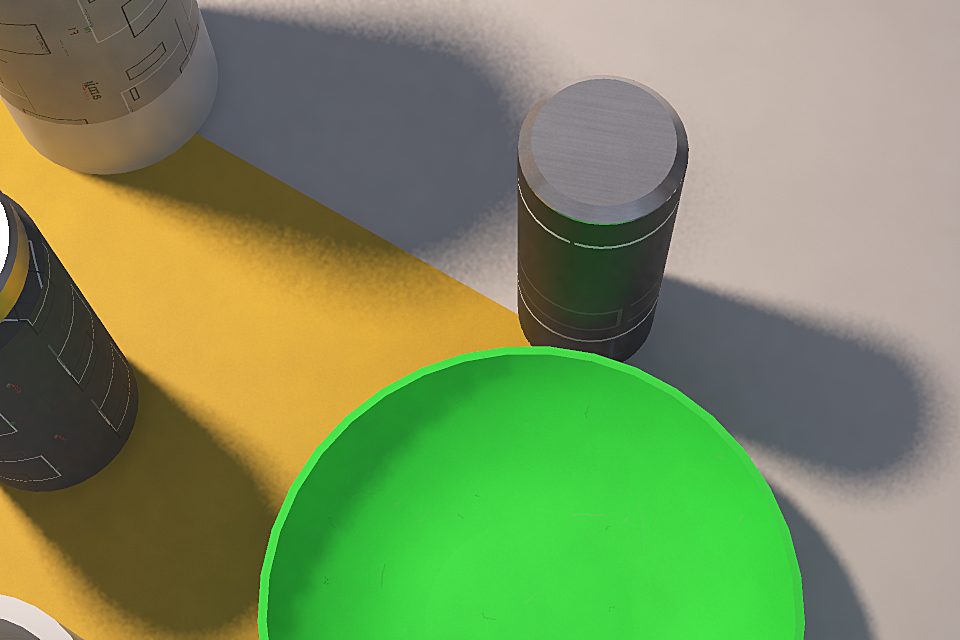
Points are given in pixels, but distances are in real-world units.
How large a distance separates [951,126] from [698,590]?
229 mm

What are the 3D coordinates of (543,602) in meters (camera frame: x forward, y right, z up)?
(0.521, 0.023, -0.102)

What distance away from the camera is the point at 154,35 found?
0.539 m

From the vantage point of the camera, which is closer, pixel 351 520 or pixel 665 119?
pixel 665 119

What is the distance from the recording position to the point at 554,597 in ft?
1.712

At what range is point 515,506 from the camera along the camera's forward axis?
0.535m

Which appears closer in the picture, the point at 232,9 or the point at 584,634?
the point at 584,634

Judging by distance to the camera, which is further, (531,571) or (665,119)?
(531,571)

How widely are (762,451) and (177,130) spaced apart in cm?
26.8

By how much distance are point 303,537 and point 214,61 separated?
0.219 m

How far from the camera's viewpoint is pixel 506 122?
1.990 ft

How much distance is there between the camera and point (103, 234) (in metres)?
0.588

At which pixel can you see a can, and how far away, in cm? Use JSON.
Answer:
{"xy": [596, 213], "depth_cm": 43.9}

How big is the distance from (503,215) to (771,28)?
146mm

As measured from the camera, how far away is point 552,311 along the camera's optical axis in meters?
0.512

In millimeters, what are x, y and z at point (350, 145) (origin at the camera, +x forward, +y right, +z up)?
(604, -54, 73)

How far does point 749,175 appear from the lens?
1.948ft

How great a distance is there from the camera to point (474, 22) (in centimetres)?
62.6
